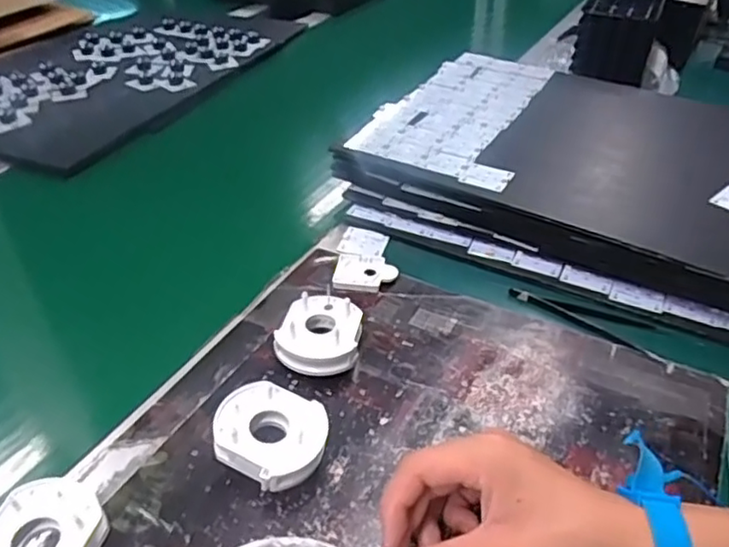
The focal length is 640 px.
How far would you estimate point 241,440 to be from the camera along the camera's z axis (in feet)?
1.30

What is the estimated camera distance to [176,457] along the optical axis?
1.415 ft

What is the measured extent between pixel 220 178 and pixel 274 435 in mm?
648

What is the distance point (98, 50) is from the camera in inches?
40.52

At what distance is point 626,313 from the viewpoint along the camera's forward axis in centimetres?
54.5

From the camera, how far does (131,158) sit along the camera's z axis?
857 millimetres

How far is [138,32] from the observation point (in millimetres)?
1089

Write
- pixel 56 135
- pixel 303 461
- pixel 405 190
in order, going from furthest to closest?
pixel 56 135 → pixel 405 190 → pixel 303 461

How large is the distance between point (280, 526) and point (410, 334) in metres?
0.19

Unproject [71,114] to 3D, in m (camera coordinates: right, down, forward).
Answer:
(-0.389, -0.211, 0.852)

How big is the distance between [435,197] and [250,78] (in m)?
0.52

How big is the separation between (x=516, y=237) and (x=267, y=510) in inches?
13.25

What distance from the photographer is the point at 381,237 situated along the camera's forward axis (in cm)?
63.2

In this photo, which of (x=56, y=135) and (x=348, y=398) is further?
(x=56, y=135)

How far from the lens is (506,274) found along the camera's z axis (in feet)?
1.92

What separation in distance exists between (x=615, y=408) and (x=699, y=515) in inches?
5.07

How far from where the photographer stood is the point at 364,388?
0.48 metres

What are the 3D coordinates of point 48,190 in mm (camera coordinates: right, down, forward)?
(-406, -106, 824)

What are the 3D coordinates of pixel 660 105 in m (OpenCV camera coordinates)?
(0.356, -0.202, 0.770)

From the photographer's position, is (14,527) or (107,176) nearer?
(14,527)

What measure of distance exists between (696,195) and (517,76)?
0.32 metres

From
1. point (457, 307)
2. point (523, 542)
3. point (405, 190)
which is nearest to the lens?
point (523, 542)

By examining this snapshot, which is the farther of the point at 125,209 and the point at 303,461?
the point at 125,209
